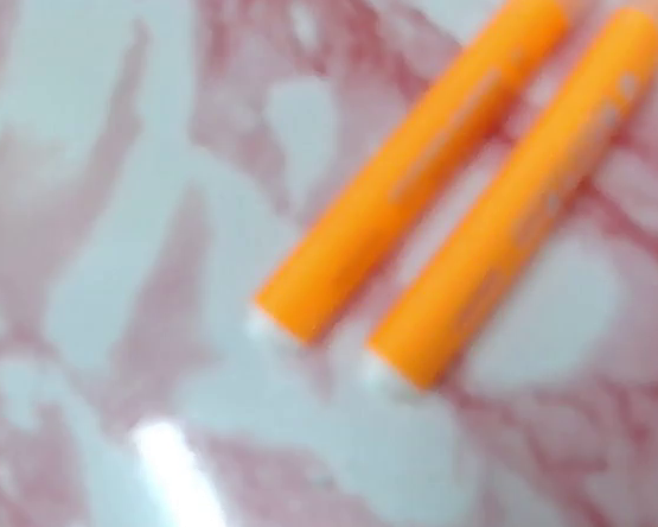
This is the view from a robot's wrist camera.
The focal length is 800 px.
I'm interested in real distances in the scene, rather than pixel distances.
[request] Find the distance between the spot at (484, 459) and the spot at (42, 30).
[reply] The direct distance between the spot at (484, 459) and the spot at (42, 30) works out to 17.5 centimeters.
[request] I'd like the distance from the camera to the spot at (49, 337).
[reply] The depth of the spot at (49, 337) is 19.1 centimeters.
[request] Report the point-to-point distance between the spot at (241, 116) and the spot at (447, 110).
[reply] The distance separating the spot at (241, 116) and the spot at (447, 110) is roughly 5.5 centimeters.
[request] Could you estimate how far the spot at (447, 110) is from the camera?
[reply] The camera is separated from the spot at (447, 110) by 16.2 centimeters.
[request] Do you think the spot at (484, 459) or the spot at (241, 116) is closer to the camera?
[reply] Comparing how far the spot at (484, 459) and the spot at (241, 116) are from the camera, the nearer is the spot at (484, 459).
